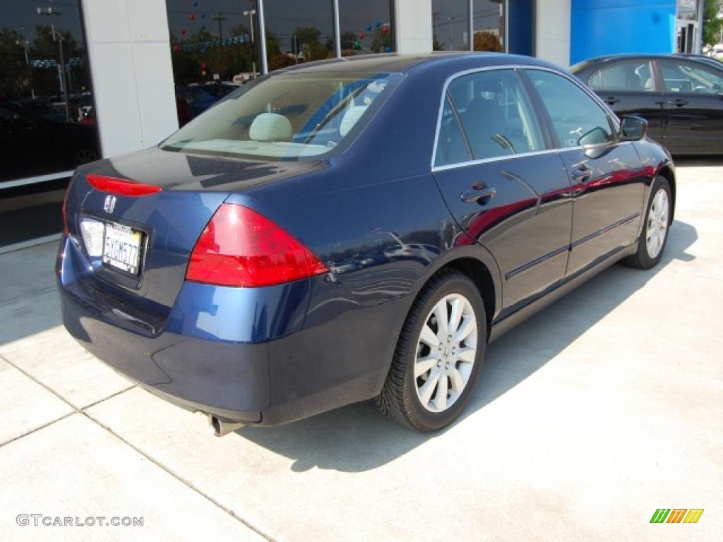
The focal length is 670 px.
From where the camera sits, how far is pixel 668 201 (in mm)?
5336

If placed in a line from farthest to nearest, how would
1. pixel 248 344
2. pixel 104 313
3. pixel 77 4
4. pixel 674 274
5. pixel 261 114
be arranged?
pixel 77 4 > pixel 674 274 > pixel 261 114 > pixel 104 313 > pixel 248 344

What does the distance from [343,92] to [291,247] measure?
3.59ft

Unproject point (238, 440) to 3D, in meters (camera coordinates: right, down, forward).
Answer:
(-0.56, 0.77, 3.05)

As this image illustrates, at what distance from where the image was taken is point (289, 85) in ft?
11.3

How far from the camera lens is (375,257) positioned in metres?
2.52

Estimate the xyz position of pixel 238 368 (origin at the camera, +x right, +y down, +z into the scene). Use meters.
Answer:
(-0.41, 0.33, 2.24)

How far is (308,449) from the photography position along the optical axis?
2965 mm

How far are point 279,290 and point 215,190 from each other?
43 cm

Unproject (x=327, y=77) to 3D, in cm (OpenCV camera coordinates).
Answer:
(-17, -95, 332)

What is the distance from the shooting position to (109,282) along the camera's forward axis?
2711 mm

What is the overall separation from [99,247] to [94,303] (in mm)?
234

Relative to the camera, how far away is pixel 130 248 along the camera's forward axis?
2.57m

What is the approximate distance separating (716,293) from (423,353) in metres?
2.86

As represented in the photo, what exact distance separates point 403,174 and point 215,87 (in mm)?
5877

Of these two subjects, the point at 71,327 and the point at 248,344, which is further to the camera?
the point at 71,327

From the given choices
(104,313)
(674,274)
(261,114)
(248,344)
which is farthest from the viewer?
(674,274)

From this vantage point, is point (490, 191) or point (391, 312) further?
point (490, 191)

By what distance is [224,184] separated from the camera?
242 centimetres

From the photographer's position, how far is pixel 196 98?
25.6ft

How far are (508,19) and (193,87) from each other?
823 centimetres

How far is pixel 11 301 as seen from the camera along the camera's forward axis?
4.86m
